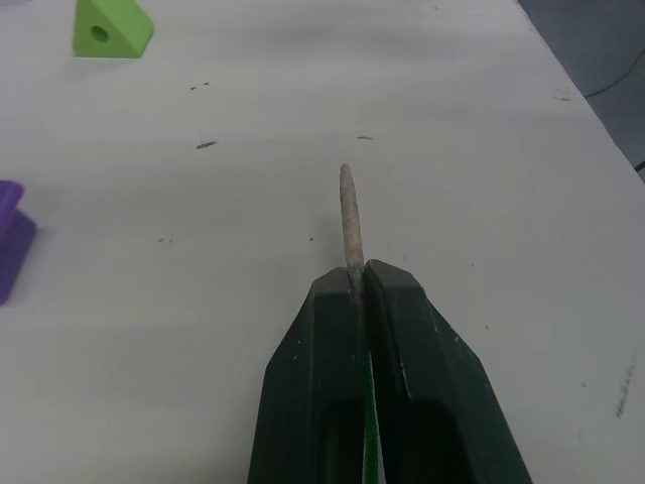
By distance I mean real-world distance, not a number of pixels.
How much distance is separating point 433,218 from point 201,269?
0.08m

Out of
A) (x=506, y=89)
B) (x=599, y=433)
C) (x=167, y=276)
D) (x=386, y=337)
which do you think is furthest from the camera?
(x=506, y=89)

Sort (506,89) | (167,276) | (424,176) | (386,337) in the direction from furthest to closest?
(506,89) → (424,176) → (167,276) → (386,337)

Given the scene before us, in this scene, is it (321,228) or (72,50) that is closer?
(321,228)

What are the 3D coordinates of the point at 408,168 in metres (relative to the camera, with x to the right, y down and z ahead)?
(0.031, -0.026, 0.145)

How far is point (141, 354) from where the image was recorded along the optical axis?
10.2 cm

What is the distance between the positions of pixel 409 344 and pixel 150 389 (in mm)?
67

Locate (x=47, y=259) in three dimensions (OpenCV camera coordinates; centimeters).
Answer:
(-8.5, 0.6, 12.1)

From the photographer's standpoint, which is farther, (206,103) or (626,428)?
(206,103)

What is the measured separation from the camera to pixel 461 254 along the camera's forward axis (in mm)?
122

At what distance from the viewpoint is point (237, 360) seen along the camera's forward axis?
3.99 inches

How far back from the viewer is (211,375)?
0.325 ft

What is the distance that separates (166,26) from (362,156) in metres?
0.14

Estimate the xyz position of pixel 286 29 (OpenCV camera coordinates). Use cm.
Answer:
(-1.9, -11.1, 20.7)

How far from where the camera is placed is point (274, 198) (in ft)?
0.45

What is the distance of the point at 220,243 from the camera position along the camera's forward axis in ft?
0.41

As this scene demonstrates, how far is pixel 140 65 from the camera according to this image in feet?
0.61

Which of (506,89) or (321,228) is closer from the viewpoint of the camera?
(321,228)

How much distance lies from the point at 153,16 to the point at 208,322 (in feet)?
0.62

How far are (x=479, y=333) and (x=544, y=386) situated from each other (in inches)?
0.78

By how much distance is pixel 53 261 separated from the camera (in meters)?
0.12

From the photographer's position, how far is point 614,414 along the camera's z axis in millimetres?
95

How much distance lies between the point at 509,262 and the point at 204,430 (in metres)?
0.10
